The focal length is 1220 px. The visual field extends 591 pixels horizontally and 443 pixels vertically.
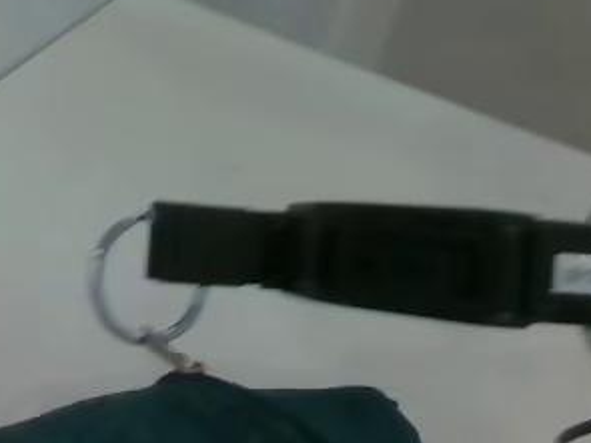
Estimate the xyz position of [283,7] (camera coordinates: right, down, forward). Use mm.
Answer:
(-10, -200, 1133)

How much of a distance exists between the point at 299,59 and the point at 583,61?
79.1 centimetres

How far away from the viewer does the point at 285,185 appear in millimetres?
676

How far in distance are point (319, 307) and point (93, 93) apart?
0.20 metres

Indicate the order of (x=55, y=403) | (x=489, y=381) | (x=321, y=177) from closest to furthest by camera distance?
(x=55, y=403)
(x=489, y=381)
(x=321, y=177)

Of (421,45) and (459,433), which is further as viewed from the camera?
(421,45)

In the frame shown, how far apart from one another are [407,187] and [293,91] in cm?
10.3

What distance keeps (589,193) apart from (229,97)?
8.65 inches

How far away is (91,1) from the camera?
74.8 cm

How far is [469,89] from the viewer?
157.1 centimetres

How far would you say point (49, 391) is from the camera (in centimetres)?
51.4

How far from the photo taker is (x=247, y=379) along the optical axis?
551mm

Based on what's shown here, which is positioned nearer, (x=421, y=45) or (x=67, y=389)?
(x=67, y=389)

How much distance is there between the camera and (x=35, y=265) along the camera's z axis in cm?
57.1

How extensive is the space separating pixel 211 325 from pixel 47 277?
0.263 feet

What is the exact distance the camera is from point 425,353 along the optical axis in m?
0.60

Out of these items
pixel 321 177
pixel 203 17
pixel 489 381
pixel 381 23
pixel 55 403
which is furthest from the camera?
pixel 381 23

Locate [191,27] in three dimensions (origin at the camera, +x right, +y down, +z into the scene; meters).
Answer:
(-0.067, -0.127, 0.789)

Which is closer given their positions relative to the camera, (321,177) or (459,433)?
(459,433)

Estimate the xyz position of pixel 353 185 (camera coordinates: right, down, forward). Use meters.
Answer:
(0.032, -0.020, 0.693)

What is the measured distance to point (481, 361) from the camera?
60.4cm

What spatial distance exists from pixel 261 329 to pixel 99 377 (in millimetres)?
87

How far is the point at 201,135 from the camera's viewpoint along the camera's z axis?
27.31 inches
